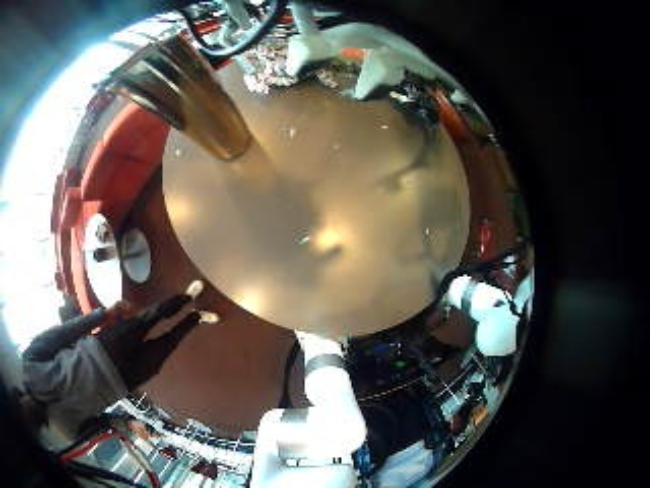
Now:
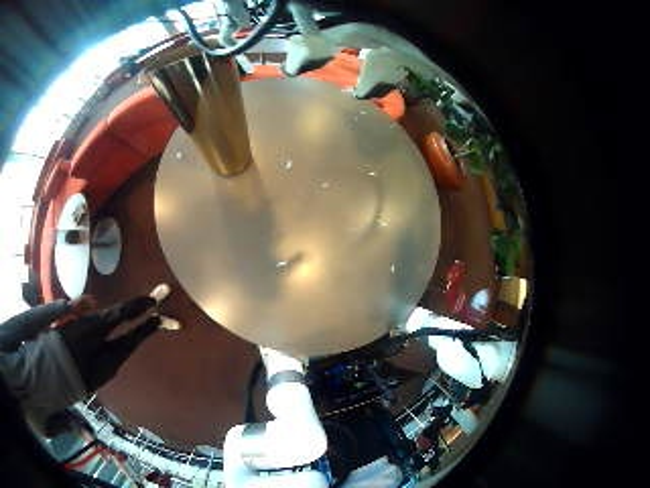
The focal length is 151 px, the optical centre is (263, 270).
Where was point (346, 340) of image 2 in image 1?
[387, 315]
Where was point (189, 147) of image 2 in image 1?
[186, 143]
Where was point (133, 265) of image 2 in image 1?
[165, 268]
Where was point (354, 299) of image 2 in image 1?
[390, 270]
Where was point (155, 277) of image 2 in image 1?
[188, 276]
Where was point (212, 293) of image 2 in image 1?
[238, 281]
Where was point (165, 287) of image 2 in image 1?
[199, 283]
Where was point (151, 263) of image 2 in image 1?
[182, 263]
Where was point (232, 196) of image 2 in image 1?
[240, 179]
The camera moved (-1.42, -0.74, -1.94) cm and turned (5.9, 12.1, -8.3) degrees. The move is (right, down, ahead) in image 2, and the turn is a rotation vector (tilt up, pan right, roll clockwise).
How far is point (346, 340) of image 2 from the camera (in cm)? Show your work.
In image 1: (387, 315)
Lens distortion: too large to triangulate
Depth by eye ≈ 34.6 cm
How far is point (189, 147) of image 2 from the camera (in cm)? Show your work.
In image 1: (186, 143)
Lens distortion: too large to triangulate
Depth by eye ≈ 29.6 cm
